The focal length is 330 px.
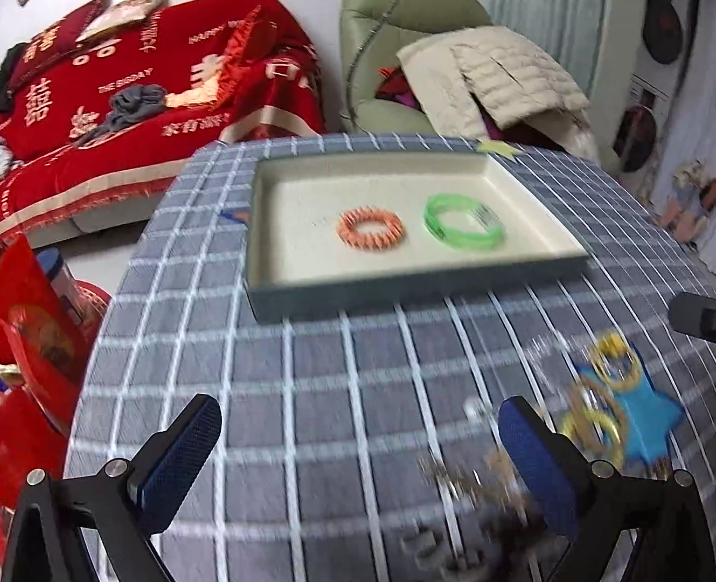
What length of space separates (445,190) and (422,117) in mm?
500

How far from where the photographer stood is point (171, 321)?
0.717ft

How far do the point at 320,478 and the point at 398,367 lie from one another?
0.275 ft

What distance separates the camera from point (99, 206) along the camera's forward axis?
929mm

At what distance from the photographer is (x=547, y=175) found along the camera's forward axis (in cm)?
44.3

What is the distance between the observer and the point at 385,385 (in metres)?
0.193

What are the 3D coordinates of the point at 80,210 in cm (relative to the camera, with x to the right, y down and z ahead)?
(-103.5, -30.9, 89.1)

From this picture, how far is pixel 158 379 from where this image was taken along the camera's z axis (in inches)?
7.26

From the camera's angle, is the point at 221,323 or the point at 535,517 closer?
the point at 535,517

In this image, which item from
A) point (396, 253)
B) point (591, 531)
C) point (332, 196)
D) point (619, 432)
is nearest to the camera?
point (591, 531)

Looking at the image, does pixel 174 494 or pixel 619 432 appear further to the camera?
pixel 619 432

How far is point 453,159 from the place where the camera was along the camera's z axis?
1.252ft

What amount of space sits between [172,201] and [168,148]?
0.746 m

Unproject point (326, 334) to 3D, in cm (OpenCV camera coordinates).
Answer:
(-2.1, 2.9, 21.7)

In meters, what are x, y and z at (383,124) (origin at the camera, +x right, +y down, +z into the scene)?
(0.061, -0.408, 0.740)

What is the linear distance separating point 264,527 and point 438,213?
301 mm

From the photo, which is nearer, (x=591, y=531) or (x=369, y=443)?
(x=591, y=531)

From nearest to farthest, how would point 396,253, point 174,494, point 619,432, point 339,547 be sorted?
1. point 174,494
2. point 339,547
3. point 619,432
4. point 396,253

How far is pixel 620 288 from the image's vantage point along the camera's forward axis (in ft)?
0.866

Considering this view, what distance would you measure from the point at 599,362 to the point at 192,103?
145.9 centimetres

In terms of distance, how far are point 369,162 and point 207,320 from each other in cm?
25.6

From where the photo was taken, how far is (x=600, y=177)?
49.1cm

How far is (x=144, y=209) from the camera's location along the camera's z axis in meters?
0.995
